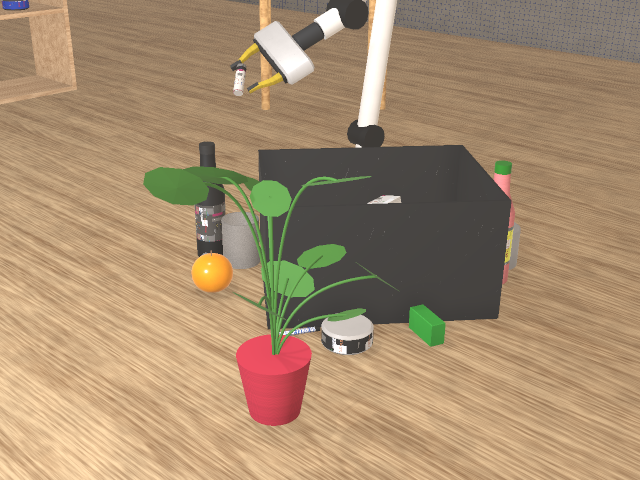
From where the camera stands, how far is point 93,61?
130.11 inches

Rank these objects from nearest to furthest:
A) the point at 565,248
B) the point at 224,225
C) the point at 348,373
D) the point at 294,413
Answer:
1. the point at 294,413
2. the point at 348,373
3. the point at 224,225
4. the point at 565,248

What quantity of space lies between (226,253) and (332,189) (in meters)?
0.242

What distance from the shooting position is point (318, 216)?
1286mm

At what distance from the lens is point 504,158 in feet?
7.227

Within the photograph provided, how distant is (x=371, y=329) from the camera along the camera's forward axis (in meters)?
1.299

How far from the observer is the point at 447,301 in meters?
1.376

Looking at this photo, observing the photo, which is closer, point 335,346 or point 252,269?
point 335,346

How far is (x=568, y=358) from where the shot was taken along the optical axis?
4.220ft

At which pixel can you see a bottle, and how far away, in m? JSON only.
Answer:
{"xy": [209, 209], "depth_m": 1.561}

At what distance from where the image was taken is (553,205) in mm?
1889

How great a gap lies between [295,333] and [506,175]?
47.3cm

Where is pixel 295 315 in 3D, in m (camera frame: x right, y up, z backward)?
(-0.041, -0.127, -1.356)

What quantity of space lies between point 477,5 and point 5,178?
2.522 m

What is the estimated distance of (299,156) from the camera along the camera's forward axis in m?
1.552

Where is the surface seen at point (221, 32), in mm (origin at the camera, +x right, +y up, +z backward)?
(-481, 1013, -3942)

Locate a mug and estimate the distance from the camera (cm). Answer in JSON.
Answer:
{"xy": [240, 240], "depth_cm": 154.4}

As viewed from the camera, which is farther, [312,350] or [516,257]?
[516,257]

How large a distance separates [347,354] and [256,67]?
2.149 metres
